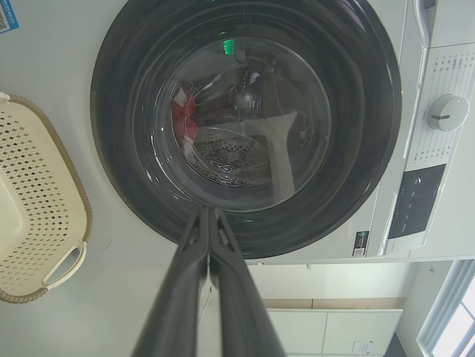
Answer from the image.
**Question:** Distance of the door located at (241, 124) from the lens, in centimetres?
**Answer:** roughly 43.8 centimetres

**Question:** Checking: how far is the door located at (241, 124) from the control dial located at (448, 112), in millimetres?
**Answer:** roughly 301 millimetres

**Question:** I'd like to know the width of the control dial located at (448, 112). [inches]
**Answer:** roughly 1.9 inches

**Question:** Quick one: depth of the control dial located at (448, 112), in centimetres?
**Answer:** roughly 31.9 centimetres

